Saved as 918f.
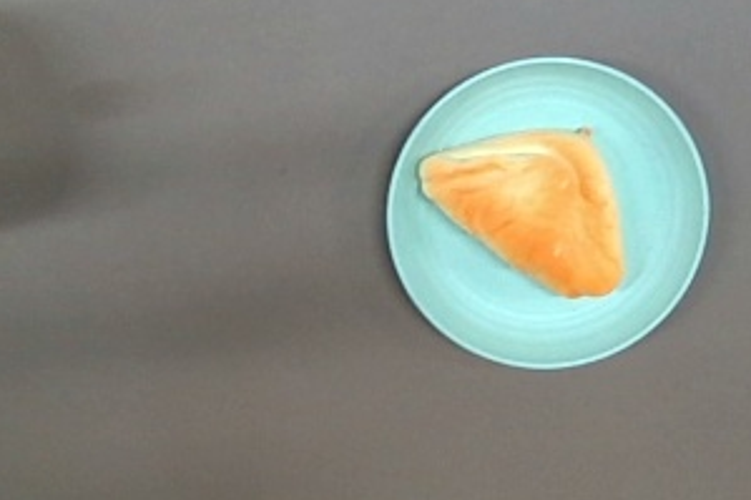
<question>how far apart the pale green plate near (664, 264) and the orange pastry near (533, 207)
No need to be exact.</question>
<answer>10 cm.</answer>
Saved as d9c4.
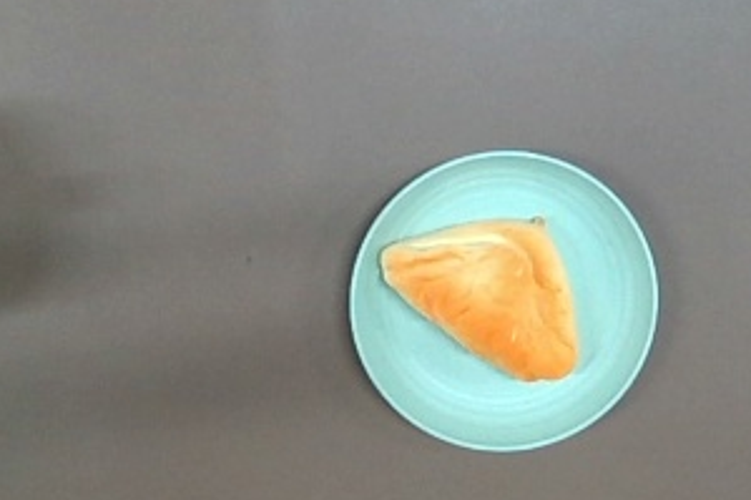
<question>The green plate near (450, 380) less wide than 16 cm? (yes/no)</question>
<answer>No.</answer>
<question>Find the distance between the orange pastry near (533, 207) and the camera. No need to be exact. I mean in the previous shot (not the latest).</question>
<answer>58 cm.</answer>
